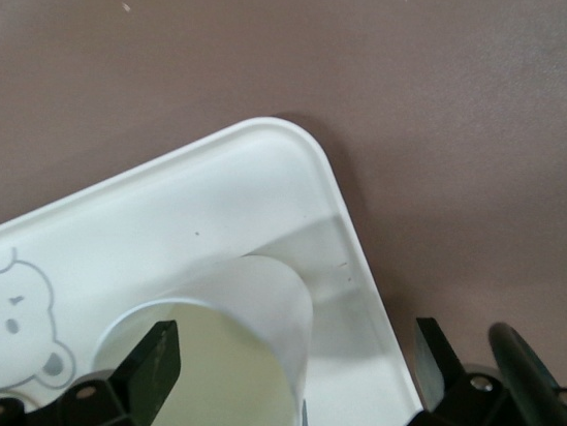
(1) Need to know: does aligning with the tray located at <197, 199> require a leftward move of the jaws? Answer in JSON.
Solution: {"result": true}
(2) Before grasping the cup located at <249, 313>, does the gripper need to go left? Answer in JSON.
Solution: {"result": true}
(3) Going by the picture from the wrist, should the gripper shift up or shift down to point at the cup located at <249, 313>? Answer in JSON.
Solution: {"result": "up"}
